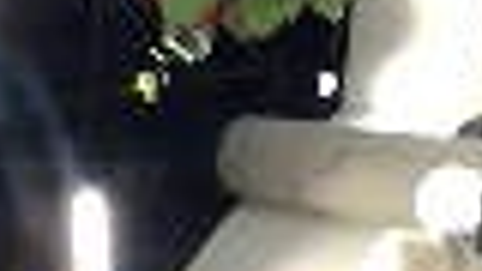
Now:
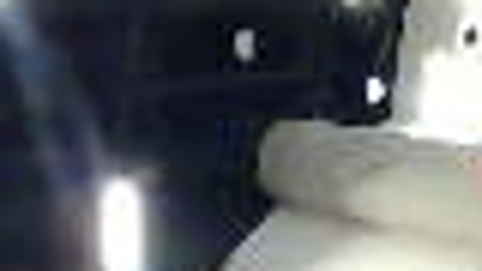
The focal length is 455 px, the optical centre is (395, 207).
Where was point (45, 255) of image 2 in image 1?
[15, 267]
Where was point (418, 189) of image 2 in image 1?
[376, 180]
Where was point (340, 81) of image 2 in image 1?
[294, 75]
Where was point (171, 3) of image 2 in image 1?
[128, 3]
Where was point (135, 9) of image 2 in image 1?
[93, 10]
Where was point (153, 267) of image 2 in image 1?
out of view
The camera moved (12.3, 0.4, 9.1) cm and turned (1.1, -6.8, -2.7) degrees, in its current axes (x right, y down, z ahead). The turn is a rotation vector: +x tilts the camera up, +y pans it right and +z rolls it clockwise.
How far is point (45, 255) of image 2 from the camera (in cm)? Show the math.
Same point in image 1: (15, 267)
Lens distortion: too large to triangulate
Depth ≈ 225.0 cm
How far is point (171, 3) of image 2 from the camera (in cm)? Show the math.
Same point in image 1: (128, 3)
Lens distortion: too large to triangulate
Depth ≈ 273.0 cm
